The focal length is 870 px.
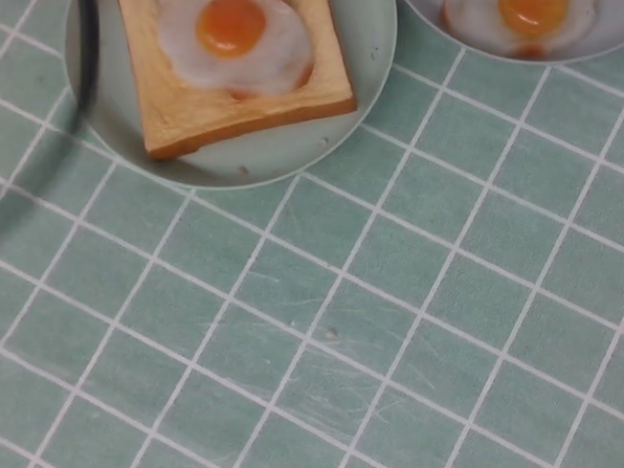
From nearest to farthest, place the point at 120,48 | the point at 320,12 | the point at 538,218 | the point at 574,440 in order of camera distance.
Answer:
the point at 574,440 → the point at 538,218 → the point at 320,12 → the point at 120,48

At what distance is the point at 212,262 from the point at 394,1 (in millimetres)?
180

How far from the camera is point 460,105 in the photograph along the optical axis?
485 mm

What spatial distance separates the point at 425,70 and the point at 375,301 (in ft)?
0.45

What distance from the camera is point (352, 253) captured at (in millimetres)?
474

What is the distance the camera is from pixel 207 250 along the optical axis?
1.603 ft

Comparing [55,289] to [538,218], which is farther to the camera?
[55,289]

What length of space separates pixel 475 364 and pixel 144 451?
179 mm

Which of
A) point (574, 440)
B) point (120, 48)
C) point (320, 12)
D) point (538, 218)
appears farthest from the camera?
point (120, 48)

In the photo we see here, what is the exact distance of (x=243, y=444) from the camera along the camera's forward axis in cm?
45.8

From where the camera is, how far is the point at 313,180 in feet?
1.60

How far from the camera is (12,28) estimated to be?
54.4 cm

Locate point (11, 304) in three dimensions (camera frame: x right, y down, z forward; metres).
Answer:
(-0.164, 0.039, 0.499)

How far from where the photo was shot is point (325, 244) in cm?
47.8

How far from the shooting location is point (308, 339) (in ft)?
1.53

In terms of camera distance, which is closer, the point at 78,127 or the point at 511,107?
the point at 511,107

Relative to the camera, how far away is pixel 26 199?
0.51 meters

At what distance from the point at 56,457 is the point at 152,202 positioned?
14.5cm

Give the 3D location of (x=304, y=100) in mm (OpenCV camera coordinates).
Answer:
(-4, -73, 479)

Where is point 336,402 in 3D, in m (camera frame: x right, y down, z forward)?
(0.013, 0.089, 0.455)

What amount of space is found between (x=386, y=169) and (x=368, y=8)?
0.10m

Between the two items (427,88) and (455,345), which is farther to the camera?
(427,88)

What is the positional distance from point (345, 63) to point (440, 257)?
121 mm
